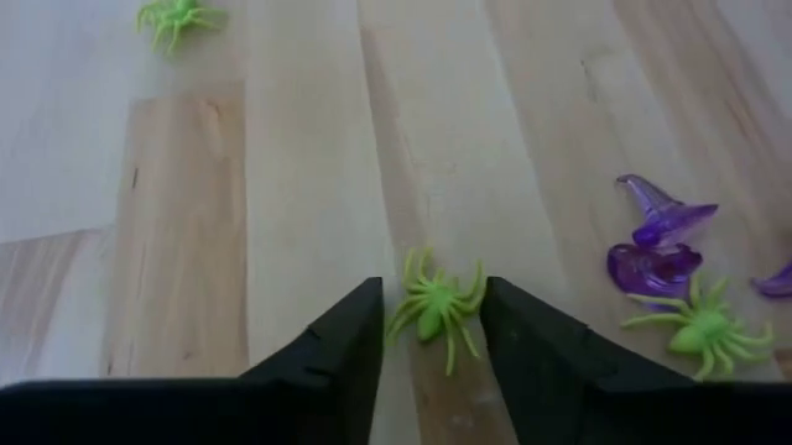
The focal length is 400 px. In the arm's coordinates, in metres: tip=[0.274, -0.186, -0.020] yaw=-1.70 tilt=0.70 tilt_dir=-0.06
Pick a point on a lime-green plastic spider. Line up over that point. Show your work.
Lime-green plastic spider: pixel (436, 305)
Going straight down, the gripper lands at: (436, 295)
Error right in the image: about 0.000 m
Error up in the image: about -0.004 m
Image right, in the arm's axes = (cos(yaw), sin(yaw)) = (cos(-1.70), sin(-1.70)) = (-0.129, -0.992)
Image up, in the arm's axes = (-sin(yaw), cos(yaw)) = (0.992, -0.129)
Move = error right * image right + error up * image up = 0.000 * (-0.129, -0.992) + (-0.004) * (0.992, -0.129) = (-0.004, 0.001) m
Goal = tip + move = (0.274, -0.186) + (-0.004, 0.001) = (0.270, -0.185) m
Distance to move = sqrt((-0.004)^2 + 0.001^2) = 0.004 m
Lined up to begin with (within 0.02 m)? 0.004 < 0.02, so yes
